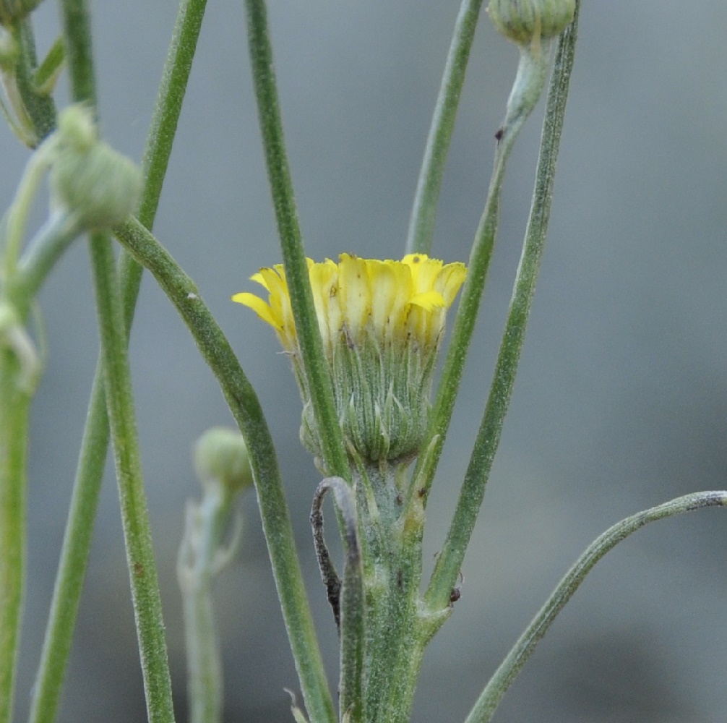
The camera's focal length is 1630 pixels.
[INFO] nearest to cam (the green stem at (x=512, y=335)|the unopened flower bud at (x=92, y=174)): The unopened flower bud
